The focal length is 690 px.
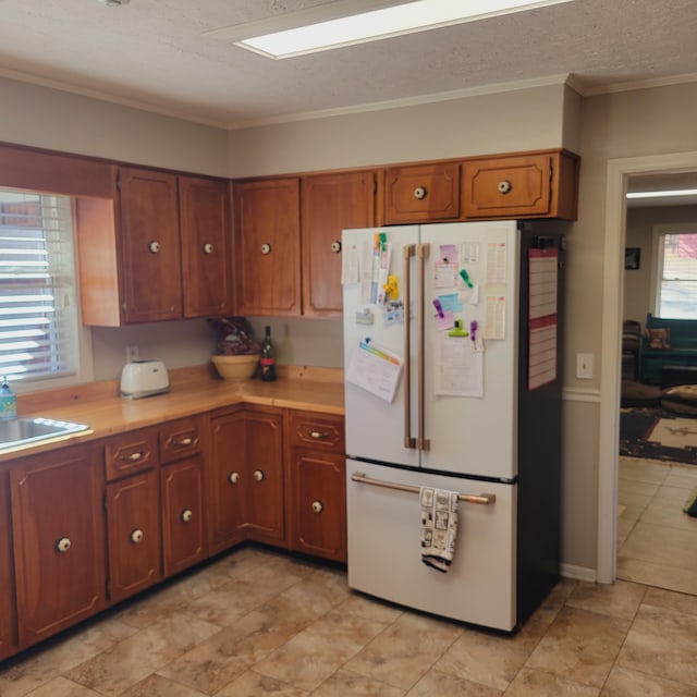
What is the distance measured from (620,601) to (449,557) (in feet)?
3.13

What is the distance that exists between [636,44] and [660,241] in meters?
6.90

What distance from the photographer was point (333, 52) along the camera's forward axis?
2676mm

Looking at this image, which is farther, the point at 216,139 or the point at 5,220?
the point at 216,139

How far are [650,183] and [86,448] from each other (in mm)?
4960

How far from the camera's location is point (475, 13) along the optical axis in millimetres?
2285

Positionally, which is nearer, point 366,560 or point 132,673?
point 132,673

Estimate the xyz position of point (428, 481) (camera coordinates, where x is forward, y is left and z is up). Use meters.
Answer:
(3.00, -0.35, -0.58)

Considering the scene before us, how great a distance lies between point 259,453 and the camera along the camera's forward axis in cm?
373

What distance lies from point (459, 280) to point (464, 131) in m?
0.90

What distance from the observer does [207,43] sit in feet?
8.39

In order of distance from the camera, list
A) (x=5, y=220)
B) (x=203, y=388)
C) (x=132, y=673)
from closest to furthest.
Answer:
1. (x=132, y=673)
2. (x=5, y=220)
3. (x=203, y=388)

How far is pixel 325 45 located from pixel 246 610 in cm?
243

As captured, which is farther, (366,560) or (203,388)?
(203,388)

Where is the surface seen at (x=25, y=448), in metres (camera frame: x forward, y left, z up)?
(2.64, 1.23, -0.38)

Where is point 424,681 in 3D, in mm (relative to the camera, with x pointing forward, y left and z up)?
(2605, -285, -1253)

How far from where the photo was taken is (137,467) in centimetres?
315

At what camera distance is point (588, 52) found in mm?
2691

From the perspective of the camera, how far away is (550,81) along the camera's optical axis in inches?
120

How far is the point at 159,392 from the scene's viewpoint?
12.2 ft

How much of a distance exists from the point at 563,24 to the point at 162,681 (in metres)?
2.78

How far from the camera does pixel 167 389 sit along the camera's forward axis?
376cm

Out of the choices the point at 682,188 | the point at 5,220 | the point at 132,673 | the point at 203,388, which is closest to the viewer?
the point at 132,673
